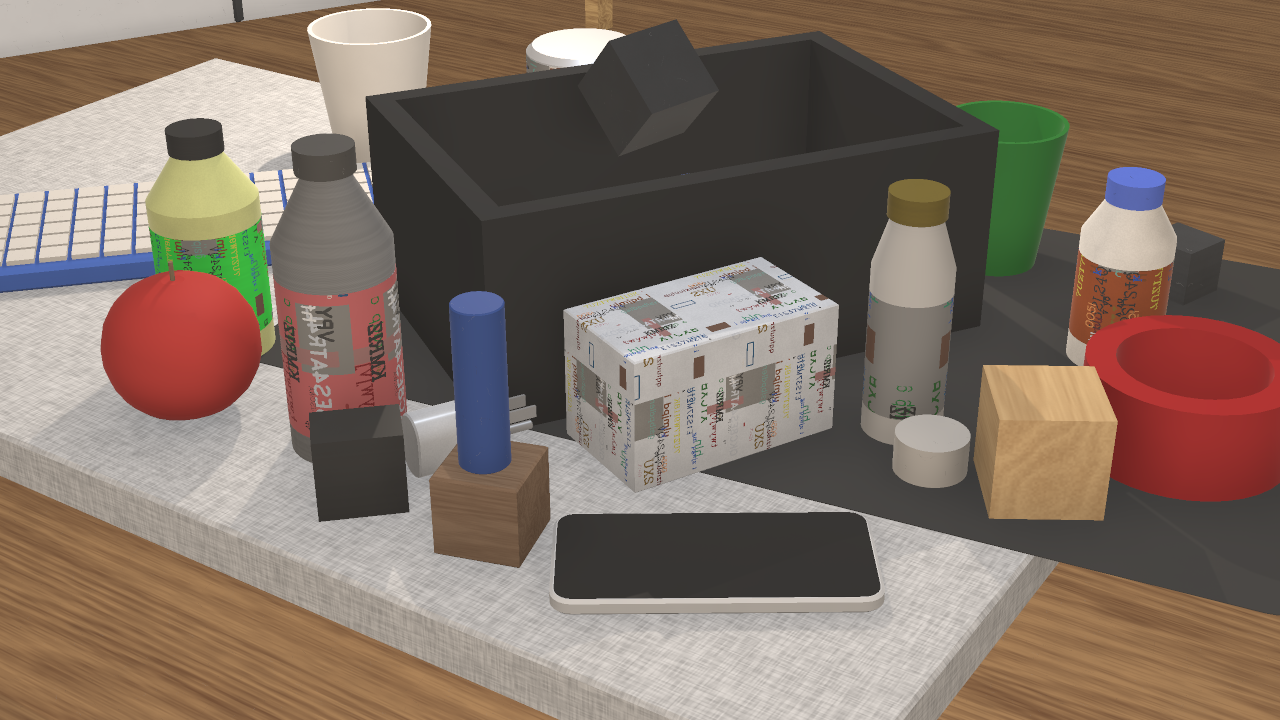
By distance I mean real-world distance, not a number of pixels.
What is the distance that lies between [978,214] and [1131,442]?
0.600ft

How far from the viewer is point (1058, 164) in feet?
3.42

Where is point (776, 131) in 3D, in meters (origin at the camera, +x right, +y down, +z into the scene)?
(0.088, -0.147, 1.114)

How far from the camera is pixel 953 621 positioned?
0.76 meters

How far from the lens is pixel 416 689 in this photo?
1803mm

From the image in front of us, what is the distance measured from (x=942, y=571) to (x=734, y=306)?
0.560 feet

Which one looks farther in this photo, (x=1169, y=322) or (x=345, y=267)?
(x=1169, y=322)

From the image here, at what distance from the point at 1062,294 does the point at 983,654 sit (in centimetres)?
33.4

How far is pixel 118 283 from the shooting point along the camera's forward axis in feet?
3.49

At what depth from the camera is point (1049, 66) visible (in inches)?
141.23

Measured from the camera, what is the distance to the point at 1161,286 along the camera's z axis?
3.056 feet

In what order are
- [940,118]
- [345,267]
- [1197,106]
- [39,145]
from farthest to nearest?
[1197,106] → [39,145] → [940,118] → [345,267]

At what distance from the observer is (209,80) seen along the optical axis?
1.40 meters

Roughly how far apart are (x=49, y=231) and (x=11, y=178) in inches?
5.94

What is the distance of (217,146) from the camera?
928 millimetres

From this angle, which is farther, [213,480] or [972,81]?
[972,81]

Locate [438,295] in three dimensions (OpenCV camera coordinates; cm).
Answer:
(-10.9, -3.5, 94.1)

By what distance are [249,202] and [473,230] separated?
0.15 meters

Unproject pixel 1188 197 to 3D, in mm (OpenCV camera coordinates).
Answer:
(937, -278, 2965)

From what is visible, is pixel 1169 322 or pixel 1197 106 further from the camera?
pixel 1197 106

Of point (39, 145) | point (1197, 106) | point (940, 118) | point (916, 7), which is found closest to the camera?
point (940, 118)

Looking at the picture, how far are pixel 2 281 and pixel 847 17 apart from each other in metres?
3.06

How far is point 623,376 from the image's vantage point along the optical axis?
0.83 m
